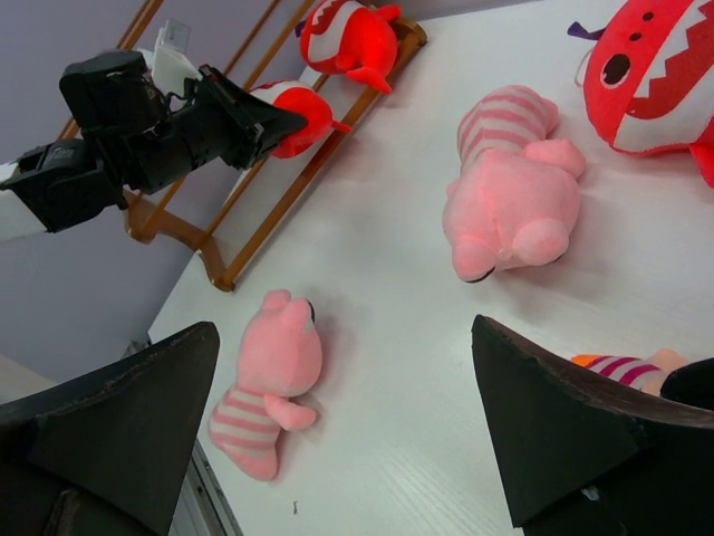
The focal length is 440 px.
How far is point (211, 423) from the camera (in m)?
0.473
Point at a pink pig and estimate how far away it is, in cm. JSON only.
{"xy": [511, 209], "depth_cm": 32.9}
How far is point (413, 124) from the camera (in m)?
0.580
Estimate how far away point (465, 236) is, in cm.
35.0
